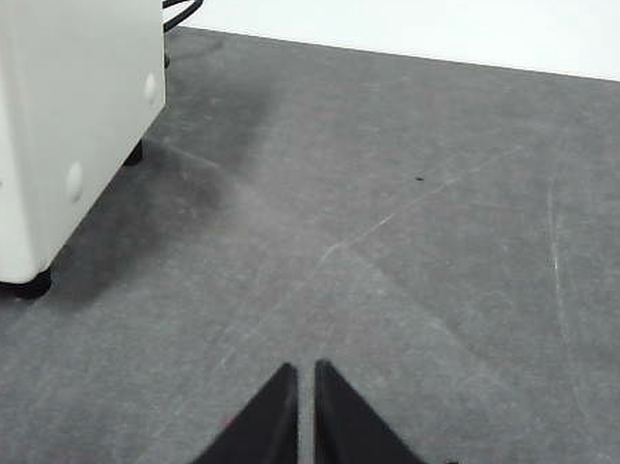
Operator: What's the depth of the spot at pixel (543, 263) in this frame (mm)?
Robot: approx. 369 millimetres
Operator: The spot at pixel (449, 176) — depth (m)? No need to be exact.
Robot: approx. 0.45 metres
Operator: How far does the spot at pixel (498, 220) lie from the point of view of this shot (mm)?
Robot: approx. 404 millimetres
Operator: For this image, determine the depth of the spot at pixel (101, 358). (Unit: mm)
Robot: approx. 271 millimetres
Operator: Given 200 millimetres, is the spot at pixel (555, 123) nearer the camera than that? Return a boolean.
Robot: false
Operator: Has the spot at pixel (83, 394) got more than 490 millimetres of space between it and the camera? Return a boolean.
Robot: false
